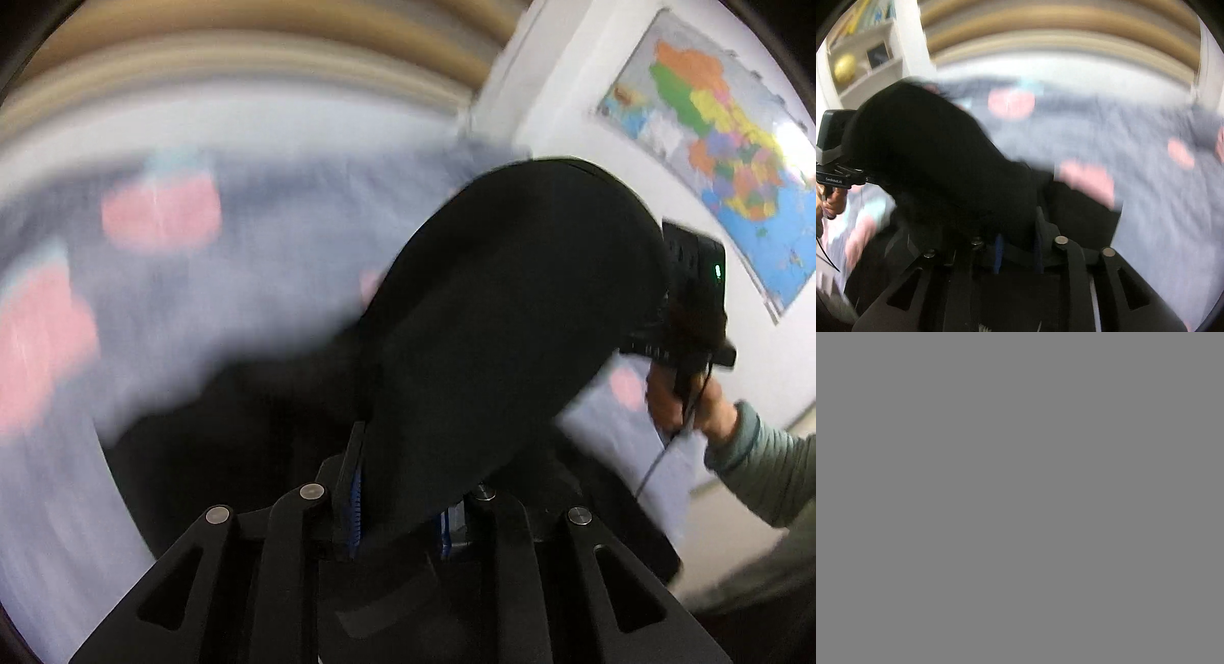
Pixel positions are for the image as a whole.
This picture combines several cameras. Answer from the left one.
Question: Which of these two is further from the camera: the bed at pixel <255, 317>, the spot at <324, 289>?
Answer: spot at <324, 289>

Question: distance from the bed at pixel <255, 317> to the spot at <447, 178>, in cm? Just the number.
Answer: 65.4

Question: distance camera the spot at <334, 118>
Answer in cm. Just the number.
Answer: 58.0

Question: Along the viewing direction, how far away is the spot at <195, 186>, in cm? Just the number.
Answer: 39.9

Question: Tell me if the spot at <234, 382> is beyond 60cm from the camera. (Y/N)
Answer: N

